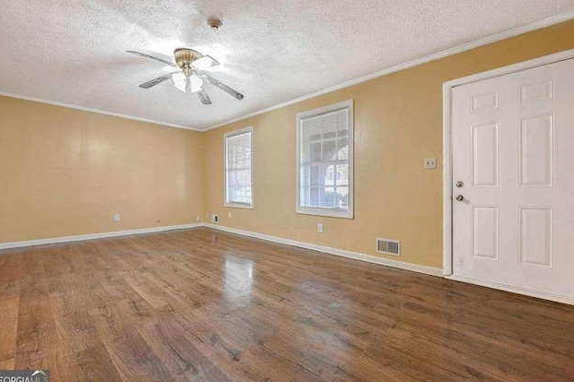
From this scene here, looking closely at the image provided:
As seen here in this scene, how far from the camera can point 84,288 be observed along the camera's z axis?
2484 millimetres

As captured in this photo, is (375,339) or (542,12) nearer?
(375,339)

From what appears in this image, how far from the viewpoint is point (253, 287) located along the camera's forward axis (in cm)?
252

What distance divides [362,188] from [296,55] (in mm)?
1864

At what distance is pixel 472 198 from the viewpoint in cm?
262

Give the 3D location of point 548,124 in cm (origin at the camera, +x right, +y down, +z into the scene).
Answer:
(230, -59, 223)

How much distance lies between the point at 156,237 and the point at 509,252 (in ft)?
17.8

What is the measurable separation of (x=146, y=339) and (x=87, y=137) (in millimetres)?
4728

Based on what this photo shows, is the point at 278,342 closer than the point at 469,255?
Yes

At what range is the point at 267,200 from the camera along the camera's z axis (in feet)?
15.9

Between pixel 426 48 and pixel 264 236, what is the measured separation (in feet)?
12.4

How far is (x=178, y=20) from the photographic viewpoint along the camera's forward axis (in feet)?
7.31

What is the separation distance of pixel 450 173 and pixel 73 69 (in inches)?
184

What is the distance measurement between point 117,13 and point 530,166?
3.87 m

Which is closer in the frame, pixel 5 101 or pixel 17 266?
pixel 17 266

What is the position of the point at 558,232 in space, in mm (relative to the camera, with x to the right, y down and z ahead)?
(2357, 366, 2197)

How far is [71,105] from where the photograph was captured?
459 centimetres

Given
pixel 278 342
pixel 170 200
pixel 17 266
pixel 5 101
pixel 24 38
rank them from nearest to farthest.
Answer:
pixel 278 342 → pixel 24 38 → pixel 17 266 → pixel 5 101 → pixel 170 200

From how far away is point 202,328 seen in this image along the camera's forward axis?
1.79 meters

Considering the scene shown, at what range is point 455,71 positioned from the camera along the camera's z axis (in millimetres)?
2721

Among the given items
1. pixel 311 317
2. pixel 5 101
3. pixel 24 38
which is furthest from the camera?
pixel 5 101

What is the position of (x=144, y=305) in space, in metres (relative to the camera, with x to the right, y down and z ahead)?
(-1.20, 0.97, 2.12)

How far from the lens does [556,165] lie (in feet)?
7.22
